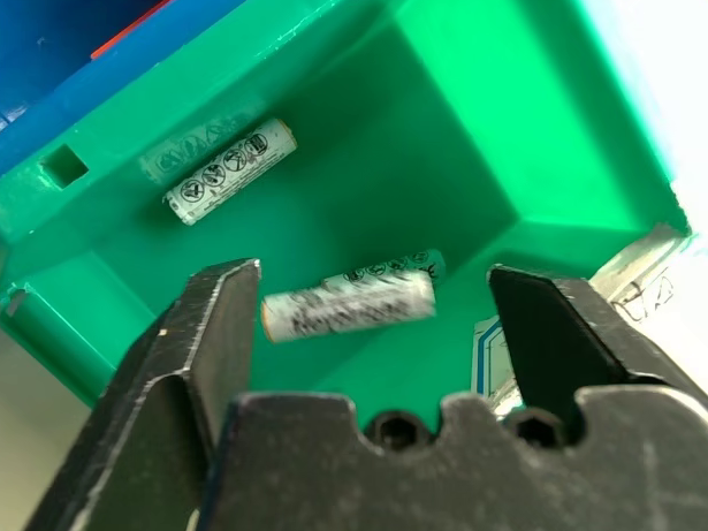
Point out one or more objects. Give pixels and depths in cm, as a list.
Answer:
- wall (314, 88): 19.6 cm

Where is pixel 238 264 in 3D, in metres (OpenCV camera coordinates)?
(-0.023, 0.000, 0.092)

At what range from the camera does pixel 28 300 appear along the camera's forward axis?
124 millimetres

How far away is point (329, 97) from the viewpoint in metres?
0.20

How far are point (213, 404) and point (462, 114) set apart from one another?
7.28 inches

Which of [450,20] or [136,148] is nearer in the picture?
[136,148]

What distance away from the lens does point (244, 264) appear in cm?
9.2

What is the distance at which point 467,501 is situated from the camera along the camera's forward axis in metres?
0.04

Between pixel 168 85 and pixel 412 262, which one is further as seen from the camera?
pixel 412 262

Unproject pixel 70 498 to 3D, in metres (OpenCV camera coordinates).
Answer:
(-0.033, 0.027, 0.051)

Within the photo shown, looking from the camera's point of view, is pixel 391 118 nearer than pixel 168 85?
No

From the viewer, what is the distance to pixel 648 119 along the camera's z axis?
12.6cm

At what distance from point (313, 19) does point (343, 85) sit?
0.09 m

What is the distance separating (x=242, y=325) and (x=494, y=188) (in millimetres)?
170

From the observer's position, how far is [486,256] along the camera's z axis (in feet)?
0.71

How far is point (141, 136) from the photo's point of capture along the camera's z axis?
4.12 inches

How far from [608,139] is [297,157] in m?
0.12

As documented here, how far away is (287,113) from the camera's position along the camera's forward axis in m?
0.20
